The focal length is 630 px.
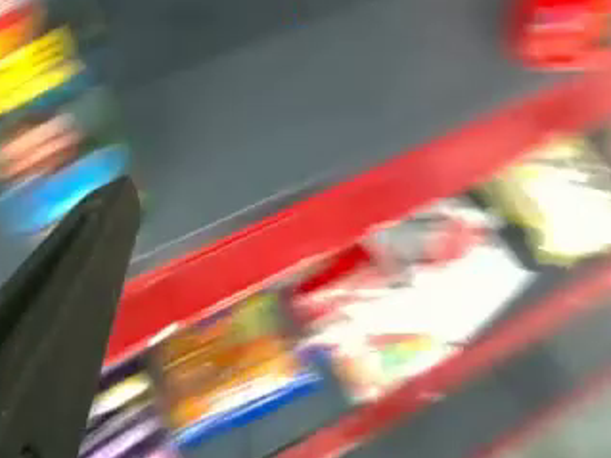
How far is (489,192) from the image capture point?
33.85 inches

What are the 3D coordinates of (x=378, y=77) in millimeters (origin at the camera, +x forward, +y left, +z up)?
(417, -52, 101)

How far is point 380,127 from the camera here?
38.7 cm

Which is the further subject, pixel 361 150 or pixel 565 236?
pixel 565 236

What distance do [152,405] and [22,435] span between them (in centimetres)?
66.9

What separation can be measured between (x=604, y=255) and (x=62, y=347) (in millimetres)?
833

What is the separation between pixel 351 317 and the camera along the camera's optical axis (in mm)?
734

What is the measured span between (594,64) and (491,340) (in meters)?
0.429

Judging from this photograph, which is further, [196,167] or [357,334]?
[357,334]

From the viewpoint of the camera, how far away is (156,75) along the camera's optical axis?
438 millimetres

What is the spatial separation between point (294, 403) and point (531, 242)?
0.379m

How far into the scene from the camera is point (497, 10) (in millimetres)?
450

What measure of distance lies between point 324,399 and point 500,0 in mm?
464

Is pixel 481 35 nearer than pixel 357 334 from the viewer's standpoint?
Yes

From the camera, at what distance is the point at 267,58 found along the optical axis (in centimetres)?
44.0

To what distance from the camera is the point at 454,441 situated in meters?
1.071

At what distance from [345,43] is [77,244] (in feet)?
1.212

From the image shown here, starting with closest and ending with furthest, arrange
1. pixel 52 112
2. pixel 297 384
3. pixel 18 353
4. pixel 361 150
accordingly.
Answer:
pixel 18 353 < pixel 52 112 < pixel 361 150 < pixel 297 384

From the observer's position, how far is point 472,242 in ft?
2.568

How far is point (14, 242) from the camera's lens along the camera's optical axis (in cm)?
36.6

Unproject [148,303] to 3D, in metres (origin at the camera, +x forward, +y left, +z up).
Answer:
(0.342, 0.083, -0.041)

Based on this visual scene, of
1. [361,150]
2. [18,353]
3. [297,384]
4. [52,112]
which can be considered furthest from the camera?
[297,384]

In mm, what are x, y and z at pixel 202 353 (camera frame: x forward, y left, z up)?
(723, 114, -145)
